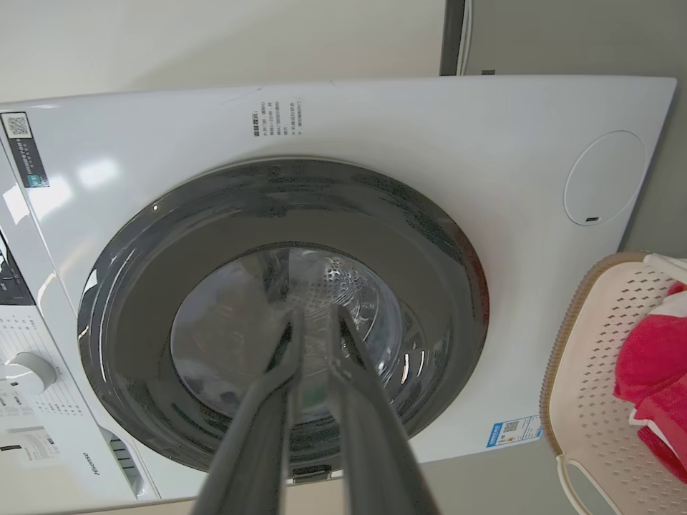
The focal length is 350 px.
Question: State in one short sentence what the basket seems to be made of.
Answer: The basket seems to be made of plastic.

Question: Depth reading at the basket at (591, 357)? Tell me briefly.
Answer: Close to 47.8 centimeters.

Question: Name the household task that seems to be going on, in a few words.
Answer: Doing the laundry

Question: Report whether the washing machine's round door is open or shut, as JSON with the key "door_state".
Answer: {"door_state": "shut"}

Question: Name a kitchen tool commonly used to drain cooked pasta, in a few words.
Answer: A colander

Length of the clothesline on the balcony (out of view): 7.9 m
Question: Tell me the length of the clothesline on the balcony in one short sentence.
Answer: The clothesline on the balcony is 7.9 m long.

